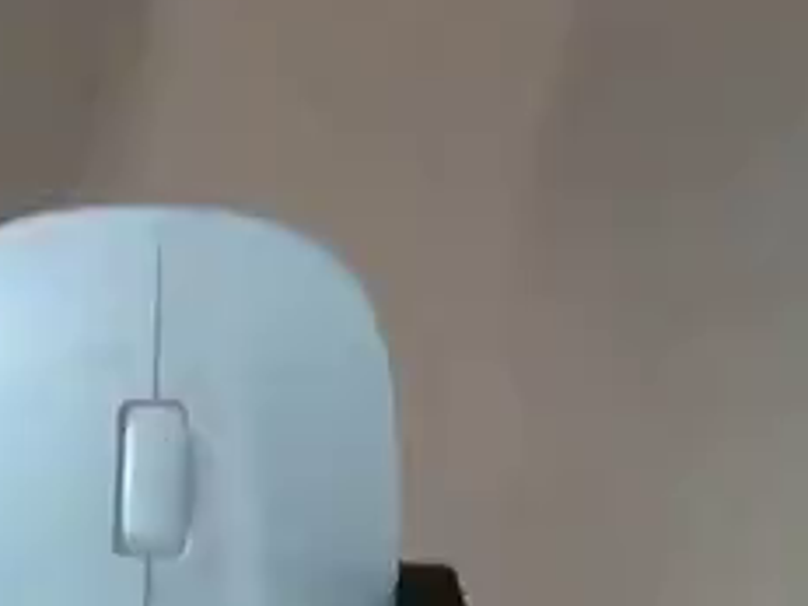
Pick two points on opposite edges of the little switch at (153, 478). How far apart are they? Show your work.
Actual size ~ 1.6 cm
Edge pixels: (153, 404), (153, 558)
Size in pixels = 558 - 404 = 154 px
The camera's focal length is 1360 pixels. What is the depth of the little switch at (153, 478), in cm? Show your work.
Depth = focal length * actual size / size in pixels = 1360 * 1.6 / 154 = 14.1 cm
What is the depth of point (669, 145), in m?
0.23
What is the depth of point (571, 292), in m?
0.24
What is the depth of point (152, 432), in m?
0.14
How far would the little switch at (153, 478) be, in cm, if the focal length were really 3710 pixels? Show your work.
Depth = focal length * actual size / size in pixels = 3710 * 1.6 / 154 = 38.5 cm
